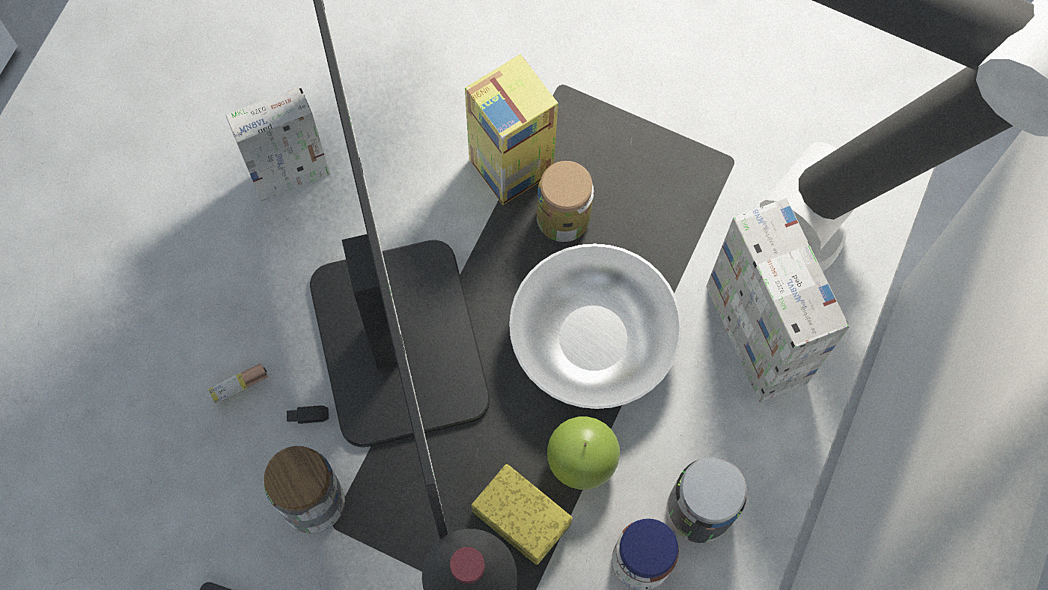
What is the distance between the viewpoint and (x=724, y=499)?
1.497 meters

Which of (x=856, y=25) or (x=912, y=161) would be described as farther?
(x=856, y=25)

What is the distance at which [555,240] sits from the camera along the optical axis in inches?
67.26

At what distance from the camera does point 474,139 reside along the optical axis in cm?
166.2

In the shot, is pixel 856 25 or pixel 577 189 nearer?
pixel 577 189

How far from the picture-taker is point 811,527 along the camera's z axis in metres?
2.558

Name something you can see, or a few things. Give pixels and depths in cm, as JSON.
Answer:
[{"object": "bowl", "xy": [595, 326], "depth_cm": 167.8}, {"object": "monitor", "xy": [421, 321], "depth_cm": 167.2}]

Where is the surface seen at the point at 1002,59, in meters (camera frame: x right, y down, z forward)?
(0.361, -0.177, 1.110)

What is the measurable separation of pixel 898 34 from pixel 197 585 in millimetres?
927

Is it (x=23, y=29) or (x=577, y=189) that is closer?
(x=577, y=189)

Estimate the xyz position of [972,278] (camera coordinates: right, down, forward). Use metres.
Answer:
(0.606, -0.023, 1.993)

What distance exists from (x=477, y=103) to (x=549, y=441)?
1.216ft

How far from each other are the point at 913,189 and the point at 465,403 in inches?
23.12

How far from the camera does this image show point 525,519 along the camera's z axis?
157.0cm

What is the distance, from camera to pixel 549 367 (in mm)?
1654

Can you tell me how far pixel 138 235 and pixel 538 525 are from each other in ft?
1.899

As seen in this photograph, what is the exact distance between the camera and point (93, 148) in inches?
68.76

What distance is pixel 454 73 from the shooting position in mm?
1783
